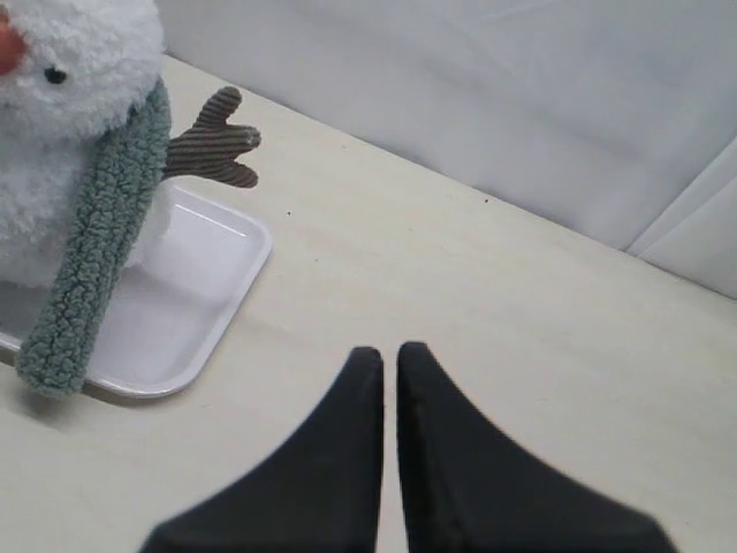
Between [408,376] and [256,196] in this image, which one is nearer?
[408,376]

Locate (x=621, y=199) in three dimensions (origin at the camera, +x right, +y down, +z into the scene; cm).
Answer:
(31.6, -6.7, 71.3)

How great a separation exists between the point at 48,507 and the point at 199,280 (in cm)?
17.4

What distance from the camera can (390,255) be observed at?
0.519m

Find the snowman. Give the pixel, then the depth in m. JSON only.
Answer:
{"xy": [68, 69], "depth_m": 0.246}

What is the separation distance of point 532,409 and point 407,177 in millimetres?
325

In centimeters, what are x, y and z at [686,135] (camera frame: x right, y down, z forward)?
(36.8, -13.6, 66.2)

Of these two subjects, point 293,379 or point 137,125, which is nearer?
point 137,125

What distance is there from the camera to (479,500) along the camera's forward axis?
0.060 meters

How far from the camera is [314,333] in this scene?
0.398 m

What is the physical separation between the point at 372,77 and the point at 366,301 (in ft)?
1.065

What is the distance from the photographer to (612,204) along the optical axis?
2.352ft

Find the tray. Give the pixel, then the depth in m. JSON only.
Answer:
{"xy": [206, 278], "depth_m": 0.400}

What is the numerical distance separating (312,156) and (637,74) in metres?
0.369

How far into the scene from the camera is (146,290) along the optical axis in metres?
0.368

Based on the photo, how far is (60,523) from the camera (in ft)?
0.802

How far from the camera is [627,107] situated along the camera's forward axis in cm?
65.2

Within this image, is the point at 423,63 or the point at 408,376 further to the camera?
the point at 423,63

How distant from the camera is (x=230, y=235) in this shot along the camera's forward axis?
0.448 m

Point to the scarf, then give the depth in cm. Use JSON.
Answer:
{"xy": [98, 242], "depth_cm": 26.9}
